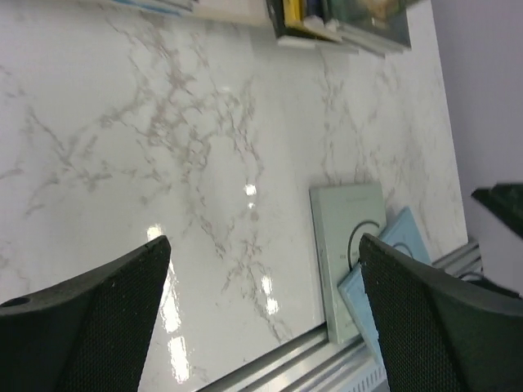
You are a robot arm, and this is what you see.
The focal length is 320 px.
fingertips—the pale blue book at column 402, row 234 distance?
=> 44.6 centimetres
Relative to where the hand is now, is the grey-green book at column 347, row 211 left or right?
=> right
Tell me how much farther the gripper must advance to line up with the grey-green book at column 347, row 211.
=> 20.3 centimetres
